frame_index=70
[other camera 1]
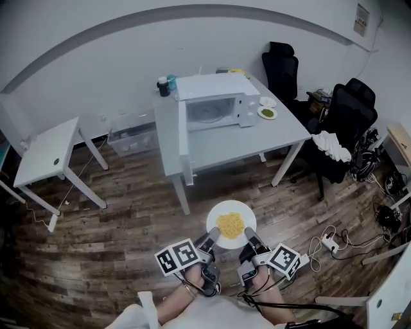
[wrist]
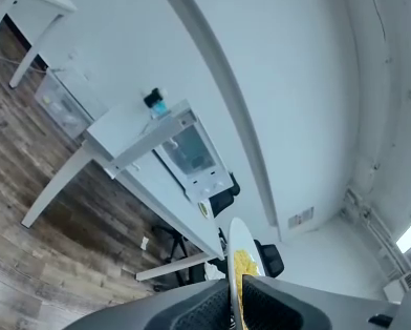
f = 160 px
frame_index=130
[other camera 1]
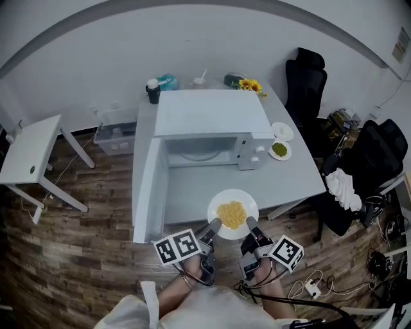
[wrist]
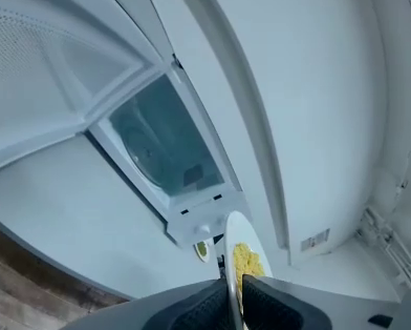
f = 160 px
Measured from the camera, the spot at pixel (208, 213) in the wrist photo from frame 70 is 1179 mm away.
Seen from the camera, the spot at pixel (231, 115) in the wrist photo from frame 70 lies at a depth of 1767 mm.
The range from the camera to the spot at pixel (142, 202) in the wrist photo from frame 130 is 418 mm.
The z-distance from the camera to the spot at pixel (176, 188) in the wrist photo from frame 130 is 521 mm.
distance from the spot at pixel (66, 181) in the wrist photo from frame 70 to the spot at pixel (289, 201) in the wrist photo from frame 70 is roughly 2961 mm
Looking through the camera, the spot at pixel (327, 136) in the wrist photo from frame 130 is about 1479 mm away.
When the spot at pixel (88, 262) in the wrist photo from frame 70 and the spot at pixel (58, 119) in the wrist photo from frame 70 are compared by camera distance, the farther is the spot at pixel (58, 119) in the wrist photo from frame 70.
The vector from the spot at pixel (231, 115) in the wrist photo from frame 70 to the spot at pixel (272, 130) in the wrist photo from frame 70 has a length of 528 mm.
